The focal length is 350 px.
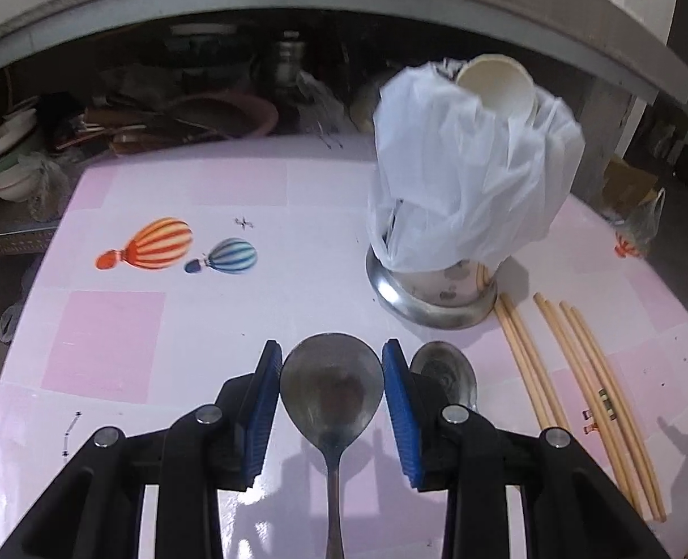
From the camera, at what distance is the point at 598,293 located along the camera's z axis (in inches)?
12.19

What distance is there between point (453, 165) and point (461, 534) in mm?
156

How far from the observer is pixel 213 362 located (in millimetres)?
221

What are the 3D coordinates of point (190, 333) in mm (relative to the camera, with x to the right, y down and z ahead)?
(-110, 40, 232)

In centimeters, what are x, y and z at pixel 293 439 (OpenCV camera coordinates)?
(-3.0, 9.8, 19.5)

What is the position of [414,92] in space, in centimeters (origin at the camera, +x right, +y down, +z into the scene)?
(3.8, -9.9, 16.3)

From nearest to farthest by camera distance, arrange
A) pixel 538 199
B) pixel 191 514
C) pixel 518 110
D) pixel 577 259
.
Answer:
1. pixel 191 514
2. pixel 538 199
3. pixel 518 110
4. pixel 577 259

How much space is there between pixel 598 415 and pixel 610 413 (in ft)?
0.07

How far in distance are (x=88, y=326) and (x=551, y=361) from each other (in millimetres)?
377

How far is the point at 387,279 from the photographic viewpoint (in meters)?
0.28

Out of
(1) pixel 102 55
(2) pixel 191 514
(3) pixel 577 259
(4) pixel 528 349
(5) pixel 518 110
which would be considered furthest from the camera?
(1) pixel 102 55

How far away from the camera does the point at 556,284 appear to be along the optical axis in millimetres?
309

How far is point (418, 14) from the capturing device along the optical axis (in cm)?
28.4

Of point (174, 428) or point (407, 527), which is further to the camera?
point (407, 527)

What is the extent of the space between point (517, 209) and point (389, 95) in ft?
0.32

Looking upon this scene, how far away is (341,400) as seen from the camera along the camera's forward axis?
0.11 meters

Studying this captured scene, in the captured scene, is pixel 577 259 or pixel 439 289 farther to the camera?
pixel 577 259

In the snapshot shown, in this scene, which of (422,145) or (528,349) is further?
(528,349)

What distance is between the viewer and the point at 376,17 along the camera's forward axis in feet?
2.07

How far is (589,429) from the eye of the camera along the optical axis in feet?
0.68

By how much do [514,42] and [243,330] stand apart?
1.427ft

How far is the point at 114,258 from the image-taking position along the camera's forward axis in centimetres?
26.3

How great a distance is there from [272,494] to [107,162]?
15.64 inches
